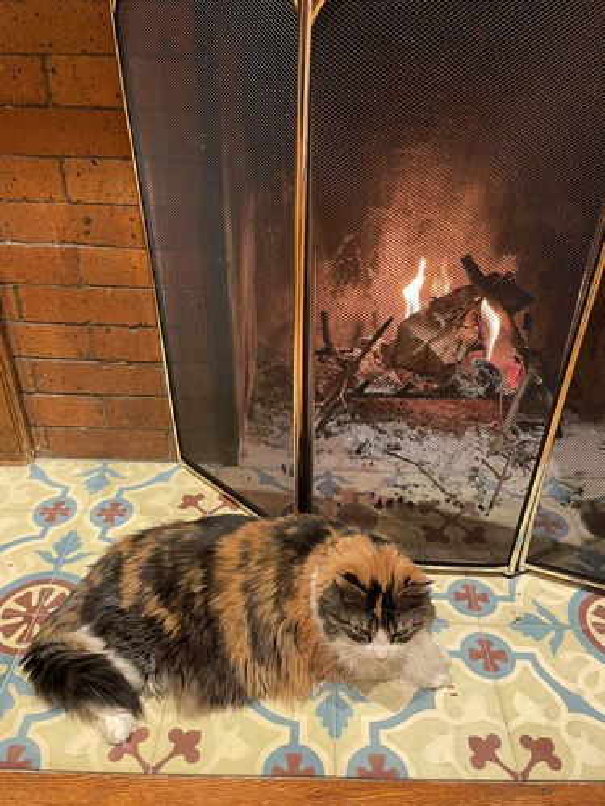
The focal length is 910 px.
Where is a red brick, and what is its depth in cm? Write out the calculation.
Position in the image: (87, 305)
Opposite edges: (21, 302), (154, 308)
Apparent size = sqrt((154 - 21)^2 + (308 - 302)^2) = 133 px
Real size: about 21.1 cm
Distance = focal length * real size / apparent size = 910 * 21.1 / 133 = 144.4 cm
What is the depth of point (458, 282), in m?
1.173
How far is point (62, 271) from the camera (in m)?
1.421
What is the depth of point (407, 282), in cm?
118.5
